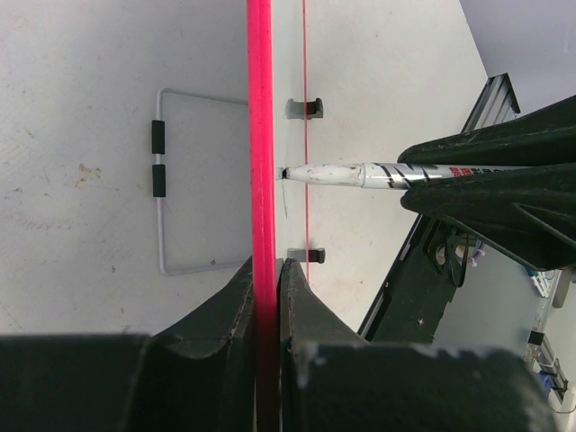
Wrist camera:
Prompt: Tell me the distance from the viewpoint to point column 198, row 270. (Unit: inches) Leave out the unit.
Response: 13.5

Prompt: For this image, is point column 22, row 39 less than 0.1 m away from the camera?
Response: no

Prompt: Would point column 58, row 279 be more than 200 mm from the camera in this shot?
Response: yes

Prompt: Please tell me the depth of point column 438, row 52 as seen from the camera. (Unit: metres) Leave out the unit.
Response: 0.580

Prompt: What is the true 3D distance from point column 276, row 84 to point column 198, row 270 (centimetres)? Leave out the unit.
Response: 19.7

